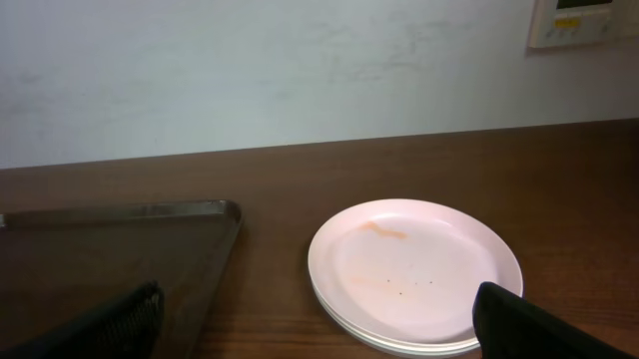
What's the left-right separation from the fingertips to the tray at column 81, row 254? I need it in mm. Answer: left: 291 mm
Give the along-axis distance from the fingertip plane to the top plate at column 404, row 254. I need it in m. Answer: 0.193 m
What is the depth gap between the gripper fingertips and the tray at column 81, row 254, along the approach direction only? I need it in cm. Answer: 24.6 cm
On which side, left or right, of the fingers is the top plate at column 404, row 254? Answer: right
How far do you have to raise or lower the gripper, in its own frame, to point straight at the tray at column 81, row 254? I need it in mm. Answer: down: 179 mm
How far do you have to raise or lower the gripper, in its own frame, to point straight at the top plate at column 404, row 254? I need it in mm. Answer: down: 134 mm
